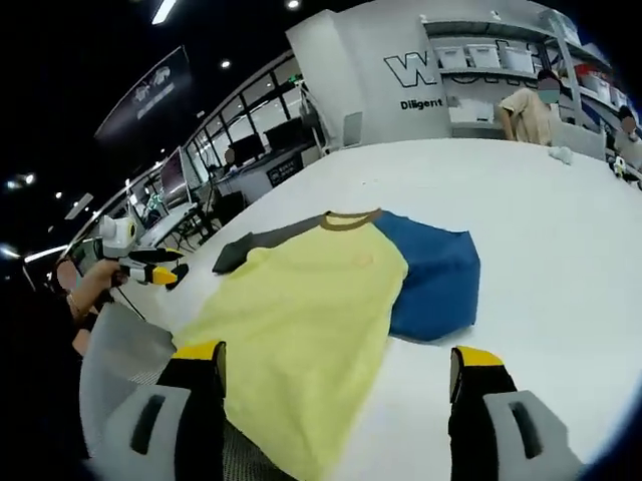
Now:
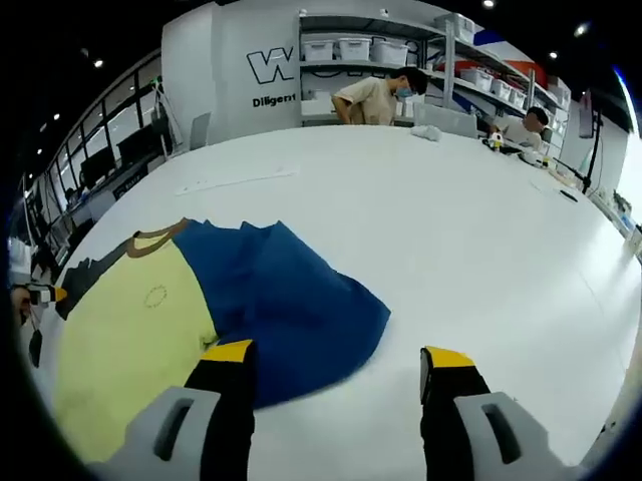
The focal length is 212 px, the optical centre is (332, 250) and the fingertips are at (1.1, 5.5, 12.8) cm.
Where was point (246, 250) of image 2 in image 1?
[439, 244]
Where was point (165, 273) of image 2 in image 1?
[369, 246]
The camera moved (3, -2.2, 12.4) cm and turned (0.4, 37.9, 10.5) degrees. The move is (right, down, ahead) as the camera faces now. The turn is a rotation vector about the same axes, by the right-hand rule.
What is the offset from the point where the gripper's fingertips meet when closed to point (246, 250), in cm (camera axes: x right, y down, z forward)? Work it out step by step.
In image 1: (439, 244)
Lens distortion: too large to triangulate
Estimated depth: about 21.0 cm
Right of the camera: about -9.1 cm
Down from the camera: about -0.1 cm
From the fingertips = (right, down, depth) - fingertips = (-9.1, -0.1, 21.0) - (1.1, 5.5, 12.8) = (-10.2, -5.6, 8.2) cm
Would the fingertips close on that exact spot? no
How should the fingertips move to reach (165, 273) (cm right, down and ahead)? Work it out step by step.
In image 1: (369, 246)
Lens distortion: too large to triangulate
Estimated depth: about 18.9 cm
Right of the camera: about -19.6 cm
Down from the camera: about 2.6 cm
From the fingertips = (right, down, depth) - fingertips = (-19.6, 2.6, 18.9) - (1.1, 5.5, 12.8) = (-20.7, -2.9, 6.1) cm
Would the fingertips close on that exact spot? no
